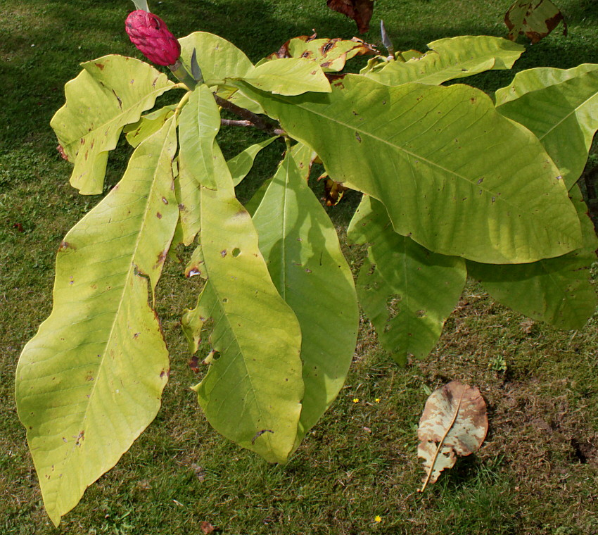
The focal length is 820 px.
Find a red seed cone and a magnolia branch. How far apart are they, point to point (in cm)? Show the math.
Red seed cone: at (153, 37), depth ≈ 84.6 cm
Magnolia branch: at (247, 117), depth ≈ 98.6 cm
Offset in the image plane ≈ 10.5 cm
Depth offset = 98.6 − 84.6 = 14.0 cm
Straight-line distance = √(offset in the image plane² + depth offset²) = √(10.5² + 14.0²) = 17.5 cm
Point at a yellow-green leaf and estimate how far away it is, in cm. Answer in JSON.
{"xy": [103, 112], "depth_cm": 97.8}
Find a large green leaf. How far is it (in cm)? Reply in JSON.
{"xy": [100, 333], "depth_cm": 85.8}
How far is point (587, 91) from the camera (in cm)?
94.8
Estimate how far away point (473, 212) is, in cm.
86.5
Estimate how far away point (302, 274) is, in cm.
93.5
